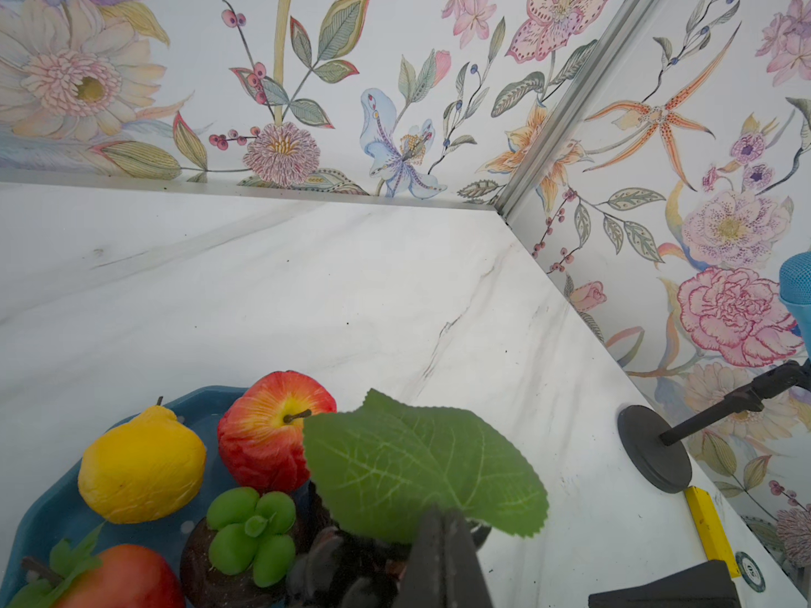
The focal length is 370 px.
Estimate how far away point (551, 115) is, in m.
0.684
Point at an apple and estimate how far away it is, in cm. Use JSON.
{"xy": [274, 434], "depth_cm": 21.5}
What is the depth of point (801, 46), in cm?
46.9
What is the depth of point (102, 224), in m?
0.323
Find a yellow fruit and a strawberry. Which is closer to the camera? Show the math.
Yellow fruit: pixel (141, 469), depth: about 18.7 cm
Strawberry: pixel (95, 607), depth: about 15.5 cm
Depths: 15.5 < 18.7
Closer to the camera: strawberry
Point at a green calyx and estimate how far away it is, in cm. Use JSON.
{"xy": [234, 566], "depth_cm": 17.8}
